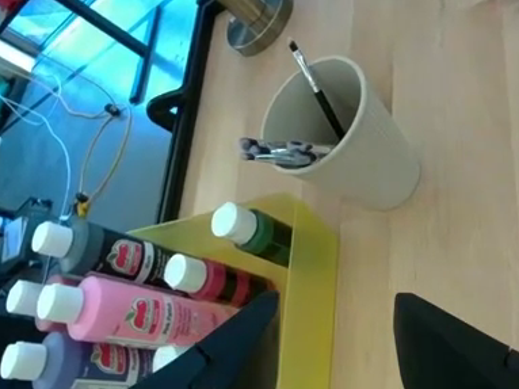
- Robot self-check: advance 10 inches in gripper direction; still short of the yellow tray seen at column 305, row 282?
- No
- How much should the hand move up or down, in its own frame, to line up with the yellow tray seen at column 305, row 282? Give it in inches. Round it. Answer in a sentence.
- You'd move 3 inches down.
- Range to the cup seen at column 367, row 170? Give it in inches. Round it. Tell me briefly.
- 11 inches.
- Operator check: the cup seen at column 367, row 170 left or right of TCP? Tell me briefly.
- Confirmed: right.
